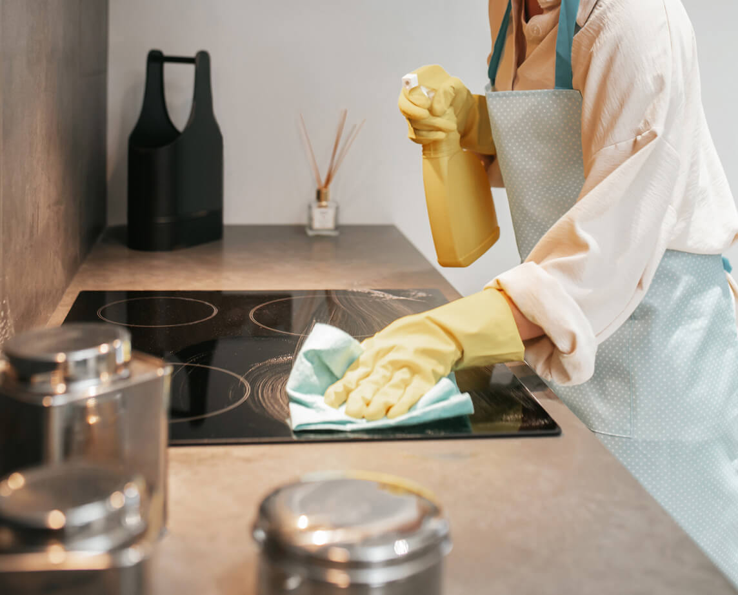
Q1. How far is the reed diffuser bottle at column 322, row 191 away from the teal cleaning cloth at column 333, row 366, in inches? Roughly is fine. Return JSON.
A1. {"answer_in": 41}

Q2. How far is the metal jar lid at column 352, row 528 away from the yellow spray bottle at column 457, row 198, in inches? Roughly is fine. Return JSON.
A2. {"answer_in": 37}

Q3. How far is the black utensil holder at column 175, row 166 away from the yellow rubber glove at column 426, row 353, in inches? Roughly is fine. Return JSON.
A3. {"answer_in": 34}

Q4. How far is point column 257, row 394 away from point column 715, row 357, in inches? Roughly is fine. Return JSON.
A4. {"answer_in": 25}

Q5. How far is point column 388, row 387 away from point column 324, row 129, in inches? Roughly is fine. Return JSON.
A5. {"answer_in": 47}

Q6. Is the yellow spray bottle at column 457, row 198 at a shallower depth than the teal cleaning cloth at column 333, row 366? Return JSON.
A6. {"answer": false}

